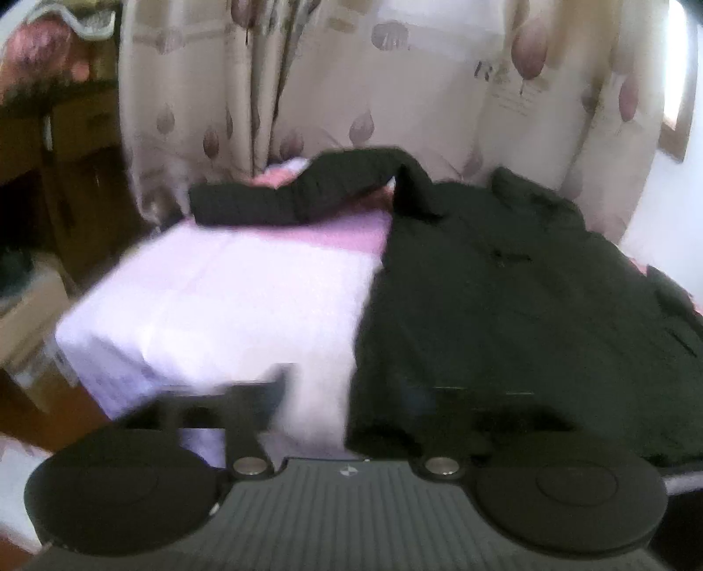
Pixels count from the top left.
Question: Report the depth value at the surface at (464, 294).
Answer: 0.28 m

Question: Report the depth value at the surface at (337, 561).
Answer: 0.04 m

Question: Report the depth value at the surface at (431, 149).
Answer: 0.66 m

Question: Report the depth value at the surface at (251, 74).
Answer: 0.54 m

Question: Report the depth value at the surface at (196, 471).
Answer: 0.05 m

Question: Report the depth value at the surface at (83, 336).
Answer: 0.20 m

